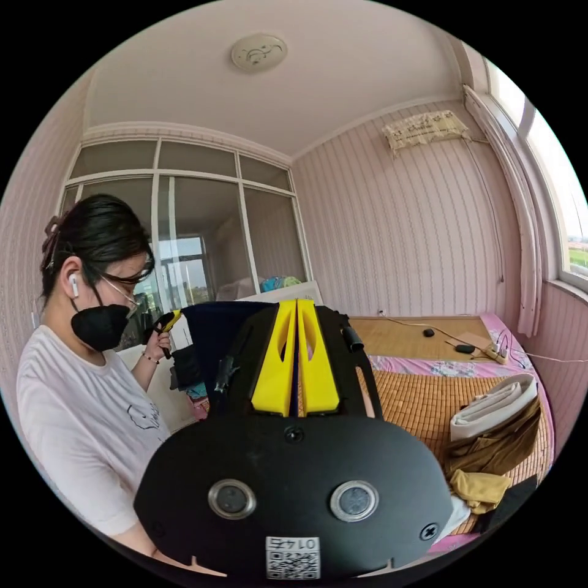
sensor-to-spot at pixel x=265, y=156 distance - 7 feet
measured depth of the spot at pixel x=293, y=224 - 8 feet
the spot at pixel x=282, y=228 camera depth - 8 feet
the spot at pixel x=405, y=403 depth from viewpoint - 2 feet
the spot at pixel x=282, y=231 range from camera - 8 feet
